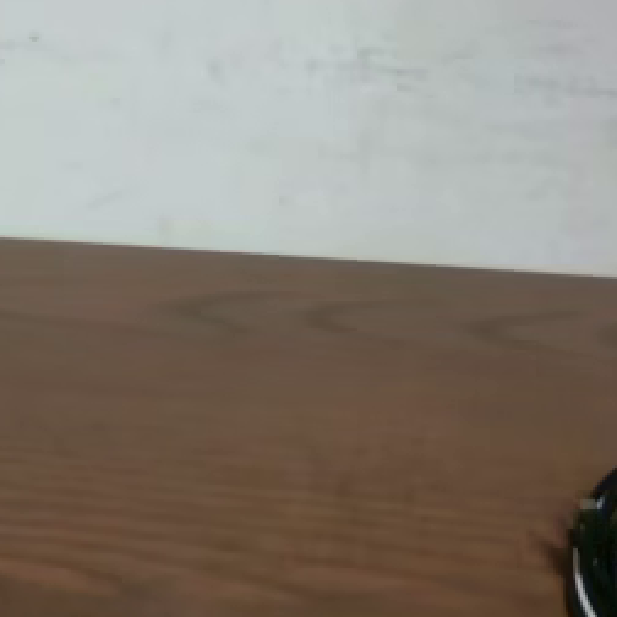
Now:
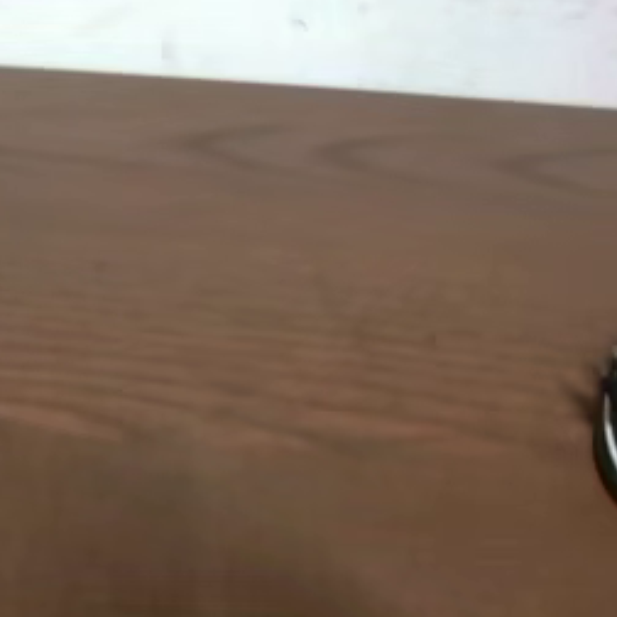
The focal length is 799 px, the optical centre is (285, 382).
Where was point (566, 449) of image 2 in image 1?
[539, 600]
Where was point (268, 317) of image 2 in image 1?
[255, 473]
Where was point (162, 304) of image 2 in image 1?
[155, 462]
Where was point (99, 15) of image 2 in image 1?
[100, 194]
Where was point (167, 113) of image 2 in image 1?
[161, 281]
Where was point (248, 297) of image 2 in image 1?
[236, 454]
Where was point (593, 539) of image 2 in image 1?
out of view
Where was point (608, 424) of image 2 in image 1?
[578, 575]
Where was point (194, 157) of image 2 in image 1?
[186, 322]
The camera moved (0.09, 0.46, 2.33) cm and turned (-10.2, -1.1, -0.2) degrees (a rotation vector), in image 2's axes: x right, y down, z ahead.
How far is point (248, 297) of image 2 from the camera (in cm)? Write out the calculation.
In image 1: (236, 454)
Lens distortion: small
Corrected for the turn = (236, 454) rotated by (10.2, 1.1, 0.2) degrees = (251, 311)
Parallax in y = 311 − 297 = 14 px
Pixels from centre = 311 − 382 = -71 px
Depth = (focal length × move down − pixels from centre × move ahead) ÷ parallax = (799 × 0.46 − (-71) × 2.33) ÷ 14 = (367.54 − (-165.43)) ÷ 14 = 532.97 ÷ 14 = 38.1 cm
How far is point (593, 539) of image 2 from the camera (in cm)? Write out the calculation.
In image 1: out of view, so can't triangulate
Depth ≈ 28.2 cm
